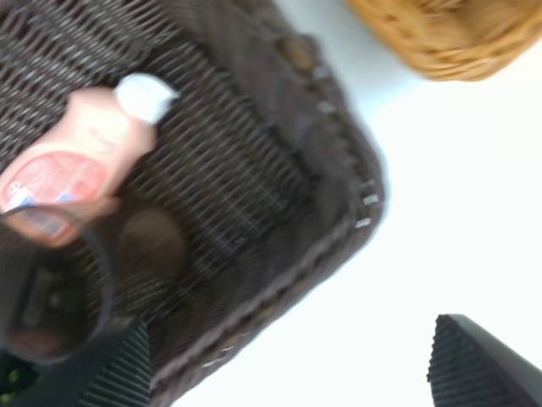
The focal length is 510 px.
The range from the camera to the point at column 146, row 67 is 12.0 inches.
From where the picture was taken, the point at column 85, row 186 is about 11.4 inches away.
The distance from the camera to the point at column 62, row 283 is 12.4 inches.
